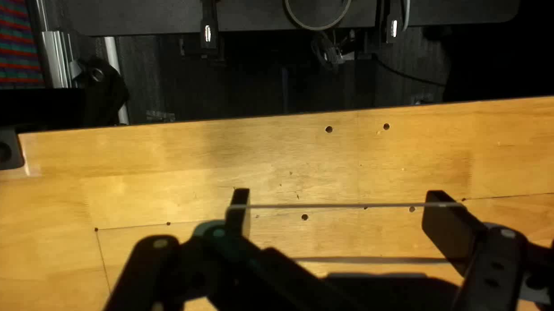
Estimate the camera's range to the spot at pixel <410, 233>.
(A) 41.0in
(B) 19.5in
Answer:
B
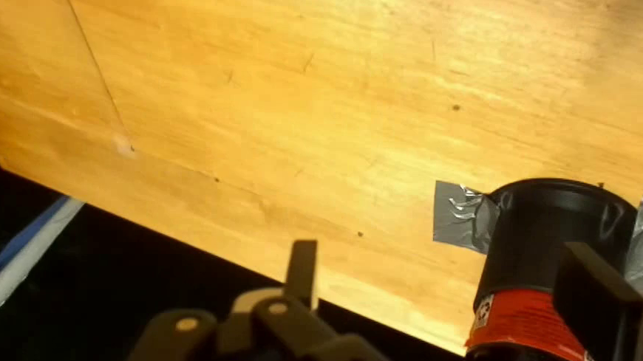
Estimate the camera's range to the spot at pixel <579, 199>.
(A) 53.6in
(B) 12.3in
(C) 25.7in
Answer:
B
